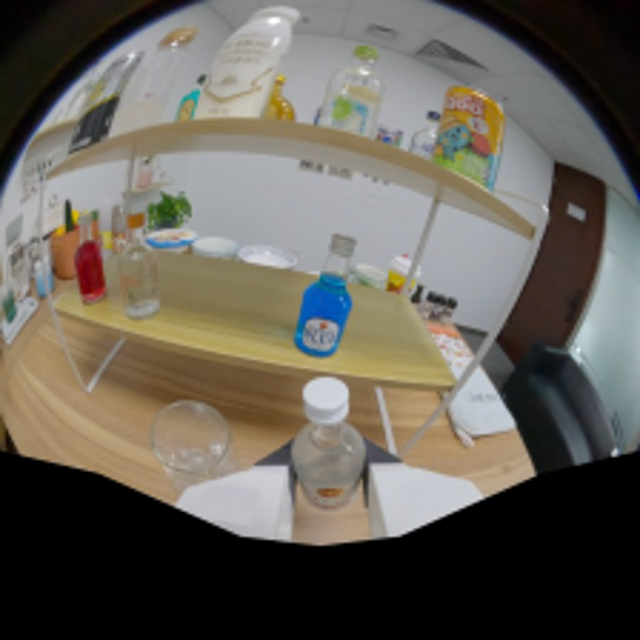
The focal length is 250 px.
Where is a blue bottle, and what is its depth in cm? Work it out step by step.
Position in the image: (324, 310)
Edge pixels: (308, 291), (349, 301)
Size in pixels = sqrt((349 - 308)**2 + (301 - 291)**2) = 42 px
True size ~ 3.3 cm
Depth = focal length * true size / size in pixels = 250 * 3.3 / 42 = 19.6 cm
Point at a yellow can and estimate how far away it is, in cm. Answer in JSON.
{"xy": [475, 161], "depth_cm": 11.9}
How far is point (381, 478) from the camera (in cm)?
8.3
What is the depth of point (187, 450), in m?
0.199
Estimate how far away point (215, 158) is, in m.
1.526
